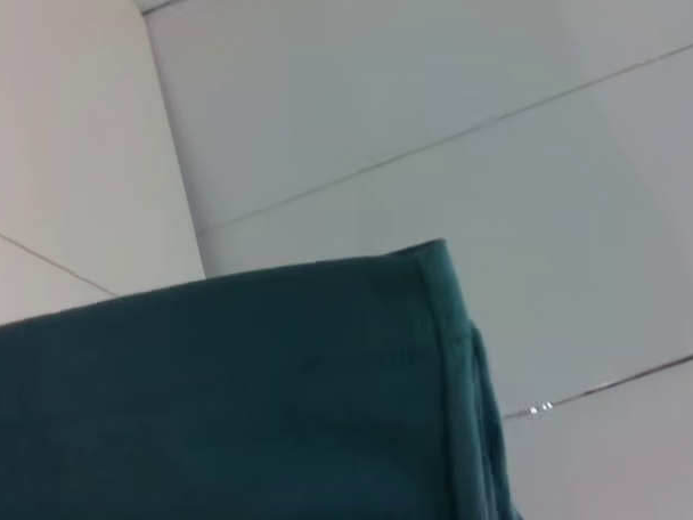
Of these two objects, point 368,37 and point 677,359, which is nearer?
point 677,359

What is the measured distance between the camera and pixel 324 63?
1.018 metres

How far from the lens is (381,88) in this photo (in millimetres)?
988

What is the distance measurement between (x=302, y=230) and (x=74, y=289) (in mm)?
404

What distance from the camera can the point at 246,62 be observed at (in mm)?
1048

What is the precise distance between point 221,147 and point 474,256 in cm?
40.4

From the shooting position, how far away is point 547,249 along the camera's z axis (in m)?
0.878

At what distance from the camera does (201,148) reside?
1029 mm

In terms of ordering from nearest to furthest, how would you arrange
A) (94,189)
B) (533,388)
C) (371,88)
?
(94,189) < (533,388) < (371,88)

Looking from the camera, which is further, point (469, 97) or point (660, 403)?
point (469, 97)

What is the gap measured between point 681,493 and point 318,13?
31.26 inches

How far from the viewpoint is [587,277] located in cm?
85.7

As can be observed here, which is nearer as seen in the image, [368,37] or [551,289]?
[551,289]

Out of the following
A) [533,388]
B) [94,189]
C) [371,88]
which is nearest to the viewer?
[94,189]

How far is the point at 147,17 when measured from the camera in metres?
1.113

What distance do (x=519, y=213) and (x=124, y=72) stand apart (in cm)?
55.6

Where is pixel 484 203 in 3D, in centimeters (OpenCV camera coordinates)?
(18.1, -7.4, 91.1)

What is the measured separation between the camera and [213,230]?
3.244 ft

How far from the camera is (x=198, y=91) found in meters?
1.055

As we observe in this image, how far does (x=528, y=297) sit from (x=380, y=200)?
0.234 metres

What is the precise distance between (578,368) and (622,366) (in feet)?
0.162

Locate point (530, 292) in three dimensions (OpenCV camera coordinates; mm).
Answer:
(229, 41, 868)

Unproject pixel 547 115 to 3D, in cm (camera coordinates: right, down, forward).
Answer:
(26.6, -19.1, 92.4)
